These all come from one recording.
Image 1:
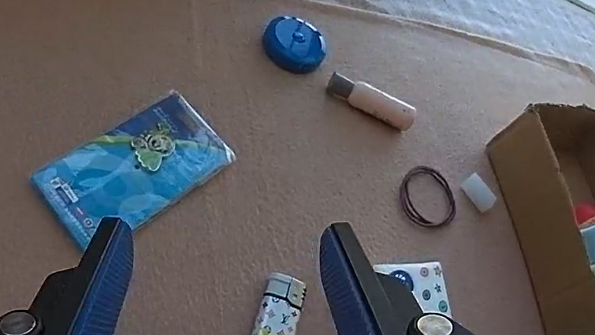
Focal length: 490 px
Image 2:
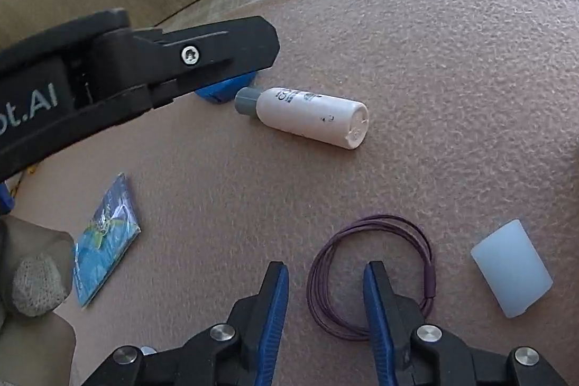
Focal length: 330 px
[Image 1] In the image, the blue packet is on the left.
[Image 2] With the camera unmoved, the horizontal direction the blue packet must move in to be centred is right.
